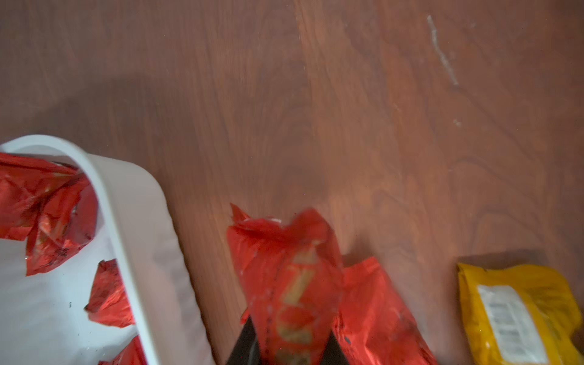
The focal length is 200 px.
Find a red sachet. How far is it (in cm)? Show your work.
Position in the image: (108, 309)
Edges: (96, 272), (112, 325)
Span in pixels = √((112 - 96)² + (325 - 272)²) = 55 px
Real span ≈ 4.2 cm
Depth = focal length × real span / span in pixels = 200 × 4.2 / 55 = 15.3 cm
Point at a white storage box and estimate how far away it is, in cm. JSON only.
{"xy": [47, 332], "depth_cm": 19.5}
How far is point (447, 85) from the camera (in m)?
0.15
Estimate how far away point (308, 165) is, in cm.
16.8
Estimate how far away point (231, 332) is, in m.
0.18
